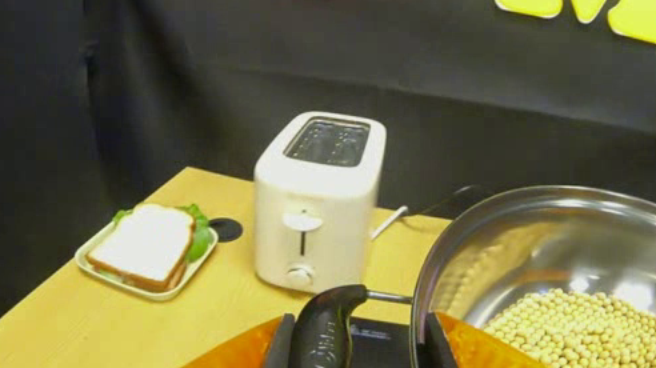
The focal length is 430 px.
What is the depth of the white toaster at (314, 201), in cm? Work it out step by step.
Physical size ≈ 11.5 cm
Edges: (253, 193), (372, 210)
Size in the image = sqrt((372 - 253)^2 + (210 - 193)^2) = 120 px
Distance = focal length * physical size / size in the image = 430 * 11.5 / 120 = 41.2 cm
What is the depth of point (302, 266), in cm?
40.9
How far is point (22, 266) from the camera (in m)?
0.531
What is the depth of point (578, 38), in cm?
62.6
